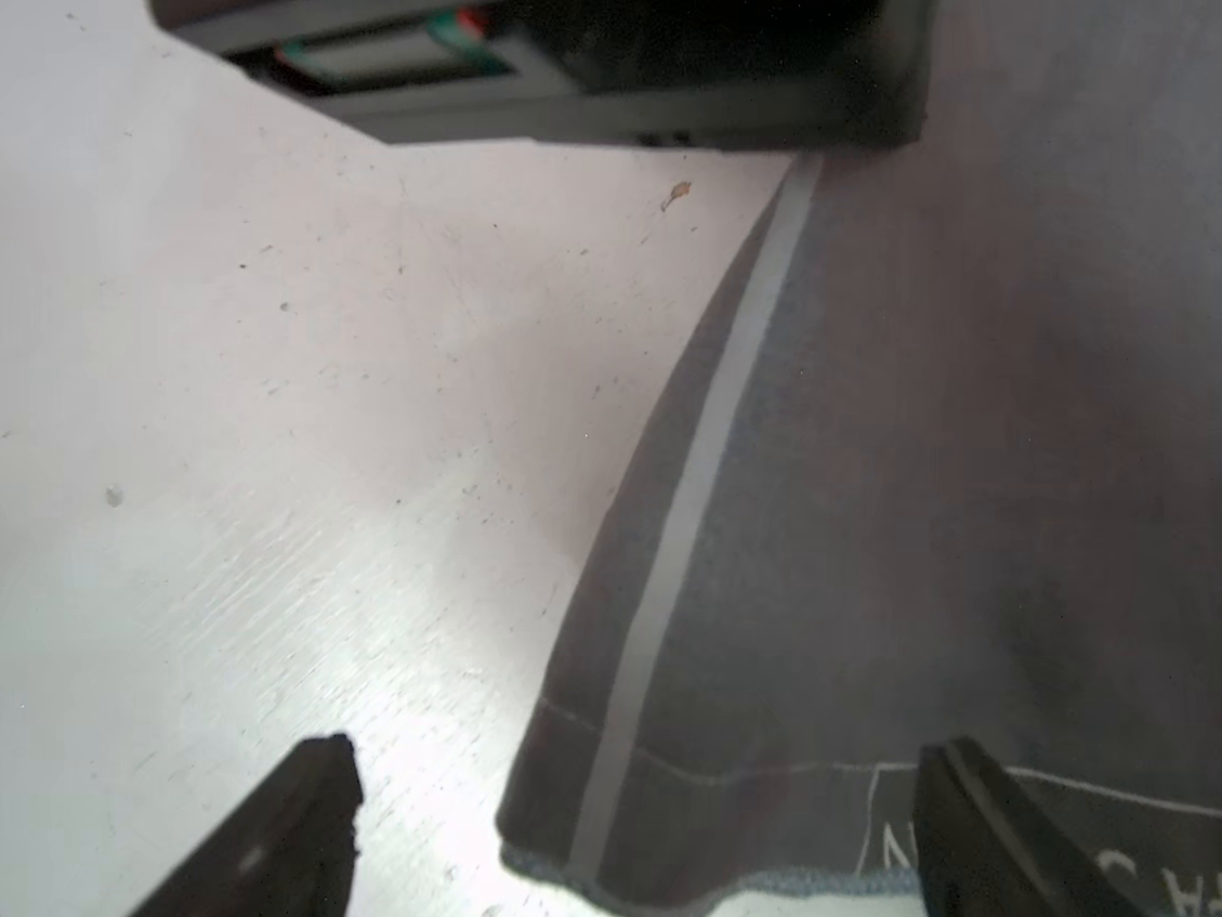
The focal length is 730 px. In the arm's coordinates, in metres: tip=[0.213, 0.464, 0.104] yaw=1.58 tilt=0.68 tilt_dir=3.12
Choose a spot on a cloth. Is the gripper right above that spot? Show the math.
Cloth: at (1174, 79)
Spot straight below the gripper: (653, 670)
Gap right in the picture ≈ 0.145 m
Gap up in the picture ≈ 0.148 m
Picture right, in the arm's axes = (cos(yaw), sin(yaw)) = (cos(1.58), sin(1.58)) = (-0.009, 1.000)
Picture up, in the arm's axes = (-sin(yaw), cos(yaw)) = (-1.000, -0.009)
Move = gap right * picture right + gap up * picture up = 0.145 * (-0.009, 1.000) + 0.148 * (-1.000, -0.009) = (-0.149, 0.144) m
Target = tip + move = (0.213, 0.464) + (-0.149, 0.144) = (0.064, 0.608) m
Length of the move = sqrt((-0.149)^2 + 0.144^2) = 0.207 m
Lined up (within 0.02 m)? 0.207 >= 0.02, so no
